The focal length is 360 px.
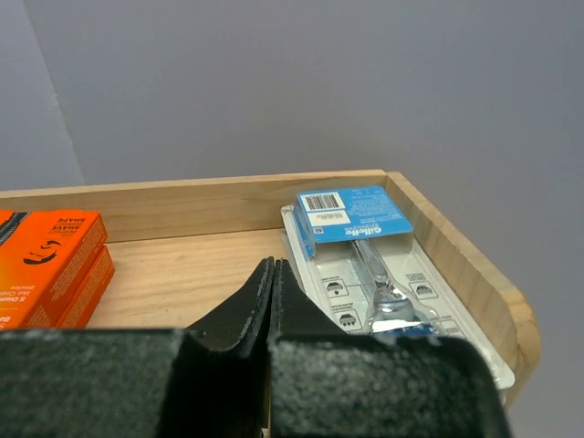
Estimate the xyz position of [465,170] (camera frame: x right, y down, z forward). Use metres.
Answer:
(0.175, -0.053, 0.355)

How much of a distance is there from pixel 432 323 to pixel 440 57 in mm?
236

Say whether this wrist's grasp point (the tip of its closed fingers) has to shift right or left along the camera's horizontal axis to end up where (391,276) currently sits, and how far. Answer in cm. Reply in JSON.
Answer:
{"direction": "right", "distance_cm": 7.2}

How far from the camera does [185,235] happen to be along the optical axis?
335mm

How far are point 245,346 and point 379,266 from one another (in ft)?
0.64

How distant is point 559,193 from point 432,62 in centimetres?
17.2

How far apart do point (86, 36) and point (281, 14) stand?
0.830ft

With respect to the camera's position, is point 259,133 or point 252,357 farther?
point 259,133

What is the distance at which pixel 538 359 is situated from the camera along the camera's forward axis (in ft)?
0.66

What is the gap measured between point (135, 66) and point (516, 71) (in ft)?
1.36

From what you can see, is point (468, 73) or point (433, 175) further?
point (433, 175)

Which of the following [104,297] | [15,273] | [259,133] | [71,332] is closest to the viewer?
[71,332]

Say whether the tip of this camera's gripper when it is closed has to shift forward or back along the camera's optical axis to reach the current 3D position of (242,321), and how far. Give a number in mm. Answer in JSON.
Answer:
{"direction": "back", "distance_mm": 67}

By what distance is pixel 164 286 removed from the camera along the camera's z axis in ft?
0.92

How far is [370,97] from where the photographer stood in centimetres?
35.5

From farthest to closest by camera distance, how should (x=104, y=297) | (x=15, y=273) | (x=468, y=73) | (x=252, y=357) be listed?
1. (x=468, y=73)
2. (x=104, y=297)
3. (x=15, y=273)
4. (x=252, y=357)

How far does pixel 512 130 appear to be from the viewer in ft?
1.06

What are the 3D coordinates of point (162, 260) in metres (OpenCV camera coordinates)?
(-0.108, 0.032, 0.305)

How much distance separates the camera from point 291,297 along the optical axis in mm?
98

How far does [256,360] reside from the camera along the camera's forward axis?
0.07 meters

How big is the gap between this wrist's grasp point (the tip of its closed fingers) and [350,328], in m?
0.10

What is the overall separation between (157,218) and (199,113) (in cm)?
17.4

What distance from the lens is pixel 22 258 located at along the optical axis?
22.4 centimetres

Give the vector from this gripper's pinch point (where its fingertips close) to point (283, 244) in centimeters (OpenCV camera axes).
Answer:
(-0.1, 0.2, 18.3)

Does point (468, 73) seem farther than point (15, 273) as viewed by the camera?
Yes

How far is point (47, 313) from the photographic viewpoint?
20.5 cm

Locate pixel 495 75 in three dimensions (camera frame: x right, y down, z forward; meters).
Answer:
(0.179, -0.129, 0.309)
